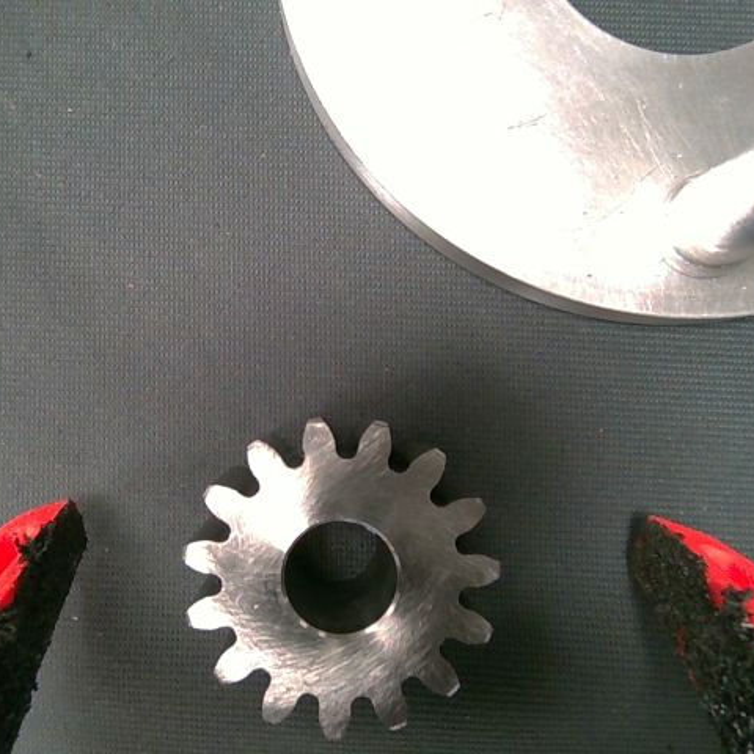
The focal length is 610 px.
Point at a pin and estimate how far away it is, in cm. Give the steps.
Location: (732, 219)
Endpoints: (715, 166), (752, 257)
Apparent size = √((752 - 715)² + (257 - 166)²) = 98 px
True size ≈ 1.4 cm
Distance = focal length · true size / apparent size = 610 · 1.4 / 98 = 8.7 cm
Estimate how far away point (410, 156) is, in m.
0.097
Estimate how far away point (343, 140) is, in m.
0.098
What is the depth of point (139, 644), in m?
0.101
